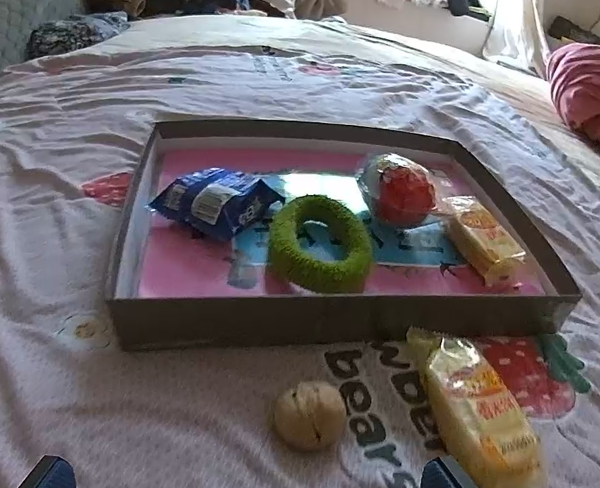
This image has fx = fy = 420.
The tray at (326, 322) sits two hundred fifteen millimetres from the camera.
Looking at the point at (4, 261) and the point at (127, 9), the camera sits closer to the point at (4, 261).
The camera depth at the point at (212, 443) is one hundred sixty-four millimetres.
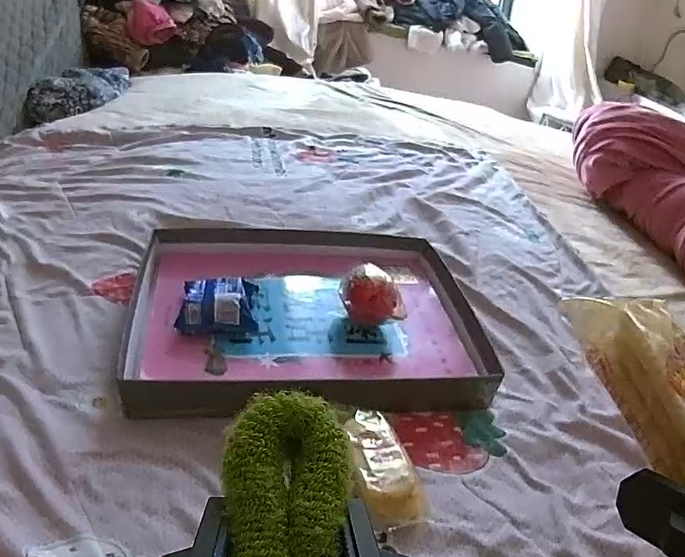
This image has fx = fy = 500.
The dark box tray at (191, 397) sits three hundred thirty-six millimetres from the camera.
Looking at the blue snack packet at (216, 305) and the small yellow snack packet at (384, 469), the camera sits closer to the small yellow snack packet.
The camera depth at the red wrapped ball at (369, 293) is four hundred twenty-nine millimetres.
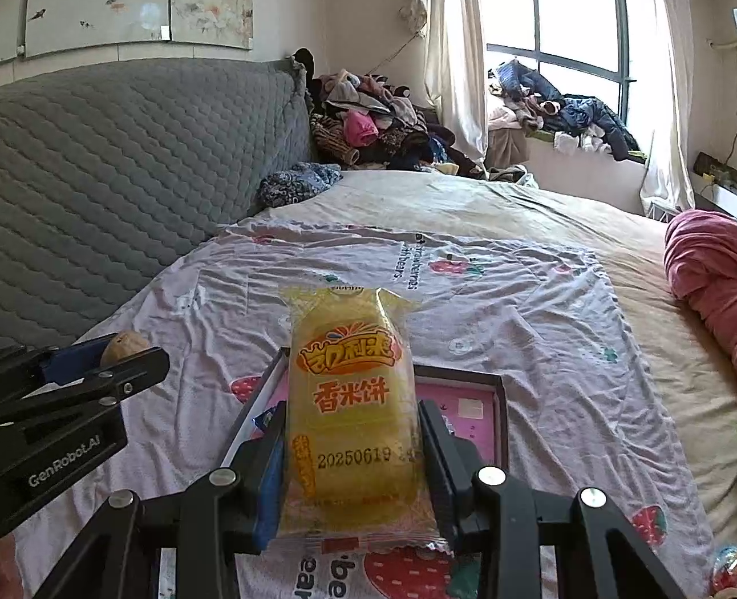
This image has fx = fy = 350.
The point at (428, 310) sits five hundred eighty-one millimetres from the camera.
Looking at the tray at (482, 406) and the point at (650, 291), the camera sits closer to the tray at (482, 406).
The camera depth at the point at (422, 34) is one thousand nine hundred twenty-six millimetres.
